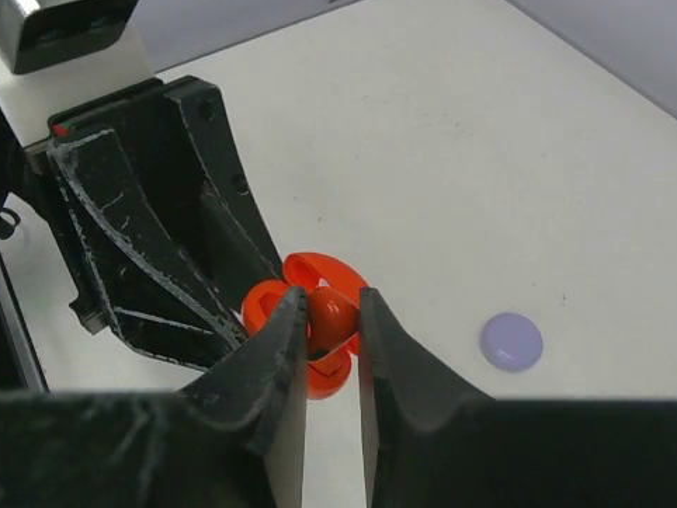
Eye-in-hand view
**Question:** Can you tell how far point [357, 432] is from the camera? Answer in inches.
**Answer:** That's 17 inches.

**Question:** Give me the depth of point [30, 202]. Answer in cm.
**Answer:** That's 26 centimeters.

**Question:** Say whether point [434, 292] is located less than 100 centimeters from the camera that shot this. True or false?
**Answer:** True.

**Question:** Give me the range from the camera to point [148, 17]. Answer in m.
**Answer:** The camera is 0.69 meters from point [148, 17].

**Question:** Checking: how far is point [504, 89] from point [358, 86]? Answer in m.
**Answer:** The distance is about 0.18 meters.

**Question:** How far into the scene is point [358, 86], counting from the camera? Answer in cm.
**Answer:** It's about 64 centimeters away.

